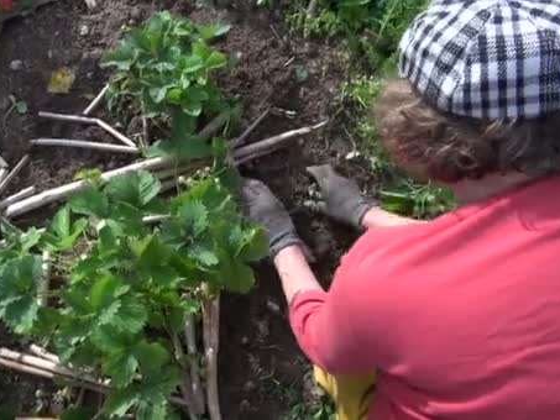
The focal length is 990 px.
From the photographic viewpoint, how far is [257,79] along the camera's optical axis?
2.64 meters

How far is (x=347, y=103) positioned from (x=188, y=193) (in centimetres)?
60

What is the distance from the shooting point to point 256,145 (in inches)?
101

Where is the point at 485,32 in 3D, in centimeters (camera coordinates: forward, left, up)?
(149, -31, 27)

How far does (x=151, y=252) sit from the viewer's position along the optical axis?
2.20 metres

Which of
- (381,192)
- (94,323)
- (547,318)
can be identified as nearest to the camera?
(547,318)

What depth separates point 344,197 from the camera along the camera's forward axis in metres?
2.52

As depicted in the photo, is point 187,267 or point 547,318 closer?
point 547,318

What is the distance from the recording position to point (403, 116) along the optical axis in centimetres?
164

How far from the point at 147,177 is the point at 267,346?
1.74 ft

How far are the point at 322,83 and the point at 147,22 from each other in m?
0.51

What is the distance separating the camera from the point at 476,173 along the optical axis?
1579 millimetres

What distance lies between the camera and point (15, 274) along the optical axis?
2207mm

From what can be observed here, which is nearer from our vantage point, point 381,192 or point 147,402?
point 147,402

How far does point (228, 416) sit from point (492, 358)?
1.05m

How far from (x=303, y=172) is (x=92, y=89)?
0.62 metres

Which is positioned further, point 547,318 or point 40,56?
point 40,56

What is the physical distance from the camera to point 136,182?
230 cm

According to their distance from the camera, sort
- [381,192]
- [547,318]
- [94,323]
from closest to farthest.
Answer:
[547,318]
[94,323]
[381,192]

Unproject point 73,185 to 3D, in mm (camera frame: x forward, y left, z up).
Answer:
(2518, 530, 62)

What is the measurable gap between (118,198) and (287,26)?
76cm

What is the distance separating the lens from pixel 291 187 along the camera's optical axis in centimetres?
259

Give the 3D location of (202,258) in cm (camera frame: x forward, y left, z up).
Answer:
(219, 17, -11)
